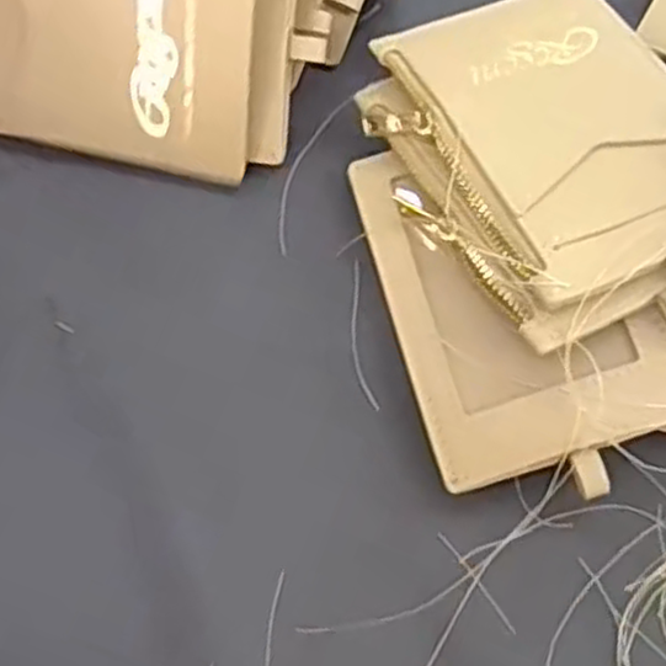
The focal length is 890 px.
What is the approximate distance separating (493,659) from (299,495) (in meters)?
0.07

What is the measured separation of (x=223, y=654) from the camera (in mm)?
223

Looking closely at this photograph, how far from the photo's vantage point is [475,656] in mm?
213

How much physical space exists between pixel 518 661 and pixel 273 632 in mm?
62

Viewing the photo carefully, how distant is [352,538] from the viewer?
23.3 cm

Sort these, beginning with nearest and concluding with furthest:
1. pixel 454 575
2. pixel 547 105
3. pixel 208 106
pixel 454 575 → pixel 547 105 → pixel 208 106

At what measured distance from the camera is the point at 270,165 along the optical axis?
0.28 metres

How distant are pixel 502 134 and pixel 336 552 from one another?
12.2cm

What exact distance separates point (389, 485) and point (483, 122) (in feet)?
0.34

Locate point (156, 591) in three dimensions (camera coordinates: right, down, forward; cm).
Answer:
(-4.4, 6.7, 23.0)

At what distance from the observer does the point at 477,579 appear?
0.22 m

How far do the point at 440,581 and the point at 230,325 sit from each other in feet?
0.32

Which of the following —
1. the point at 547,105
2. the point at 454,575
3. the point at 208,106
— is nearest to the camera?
the point at 454,575

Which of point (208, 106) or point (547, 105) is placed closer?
point (547, 105)

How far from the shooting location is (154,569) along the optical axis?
9.14 inches

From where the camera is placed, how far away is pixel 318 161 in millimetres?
288

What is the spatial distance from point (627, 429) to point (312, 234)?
0.11 m

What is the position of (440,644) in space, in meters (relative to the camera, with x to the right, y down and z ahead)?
(0.027, 0.078, 0.216)

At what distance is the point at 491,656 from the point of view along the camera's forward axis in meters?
0.21

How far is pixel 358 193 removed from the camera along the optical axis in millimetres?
272

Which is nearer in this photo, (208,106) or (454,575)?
(454,575)

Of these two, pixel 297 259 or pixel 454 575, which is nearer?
pixel 454 575

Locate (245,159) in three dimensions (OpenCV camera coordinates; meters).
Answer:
(-0.026, -0.054, 0.283)
